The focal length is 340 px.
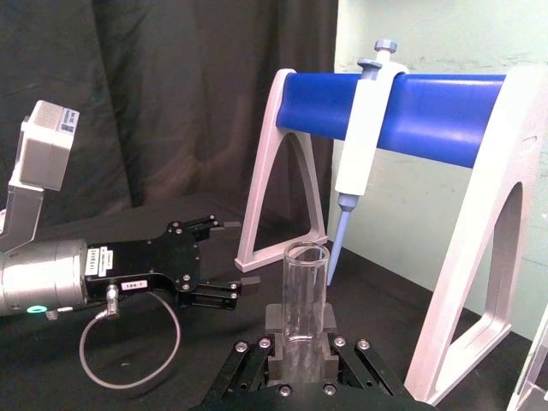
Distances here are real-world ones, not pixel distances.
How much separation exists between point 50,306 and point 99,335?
121 mm

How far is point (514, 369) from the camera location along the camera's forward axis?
1.109 ft

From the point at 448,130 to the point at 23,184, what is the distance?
304mm

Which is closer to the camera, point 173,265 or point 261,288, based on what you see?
point 173,265

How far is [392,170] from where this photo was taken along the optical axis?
2.668 feet

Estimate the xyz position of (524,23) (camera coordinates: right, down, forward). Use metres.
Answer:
(0.397, -0.289, 0.530)

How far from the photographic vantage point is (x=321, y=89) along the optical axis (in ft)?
1.257

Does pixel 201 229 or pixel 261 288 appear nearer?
pixel 201 229

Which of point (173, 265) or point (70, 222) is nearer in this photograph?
point (173, 265)

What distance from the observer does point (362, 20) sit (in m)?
0.741

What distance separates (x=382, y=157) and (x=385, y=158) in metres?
0.010

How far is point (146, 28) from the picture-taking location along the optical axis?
0.625 meters

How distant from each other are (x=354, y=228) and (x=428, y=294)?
20.57 inches

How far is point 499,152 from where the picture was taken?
0.232 meters

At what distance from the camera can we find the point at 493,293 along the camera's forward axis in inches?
13.73

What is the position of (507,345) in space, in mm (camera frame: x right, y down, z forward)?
(256, 153, 366)

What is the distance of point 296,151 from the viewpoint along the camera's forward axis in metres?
0.510

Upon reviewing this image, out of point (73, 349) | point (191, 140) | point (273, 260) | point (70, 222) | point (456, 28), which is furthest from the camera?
point (191, 140)

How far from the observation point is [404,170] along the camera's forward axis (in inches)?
31.01

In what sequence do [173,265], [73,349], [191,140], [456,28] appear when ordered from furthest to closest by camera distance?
[191,140]
[456,28]
[73,349]
[173,265]

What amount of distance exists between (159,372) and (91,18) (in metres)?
0.568

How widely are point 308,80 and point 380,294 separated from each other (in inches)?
11.56

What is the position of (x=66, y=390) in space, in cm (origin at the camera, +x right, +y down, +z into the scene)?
(-19.6, 17.4, 31.6)
